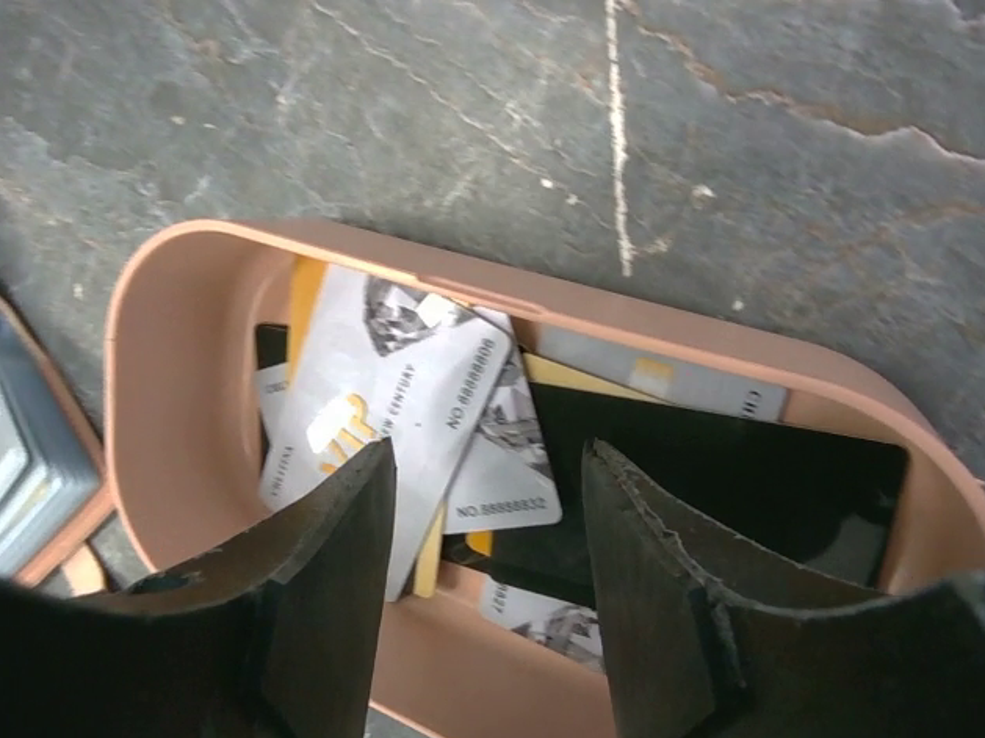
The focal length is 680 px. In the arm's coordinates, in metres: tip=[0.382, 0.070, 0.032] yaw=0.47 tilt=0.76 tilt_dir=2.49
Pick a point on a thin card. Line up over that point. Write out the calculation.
Thin card: at (398, 372)
Going straight down, the gripper lands at: (507, 439)
Error right in the image ≈ -0.029 m
Error up in the image ≈ 0.014 m
Image right, in the arm's axes = (cos(yaw), sin(yaw)) = (cos(0.47), sin(0.47)) = (0.892, 0.453)
Image up, in the arm's axes = (-sin(yaw), cos(yaw)) = (-0.453, 0.892)
Move = error right × image right + error up × image up = -0.029 × (0.892, 0.453) + 0.014 × (-0.453, 0.892) = (-0.032, -0.001) m
Target = tip + move = (0.382, 0.070) + (-0.032, -0.001) = (0.350, 0.069) m
Distance to move = √((-0.032)² + (-0.001)²) = 0.032 m
Lined up to begin with (within 0.02 m)? 0.032 ≥ 0.02, so no
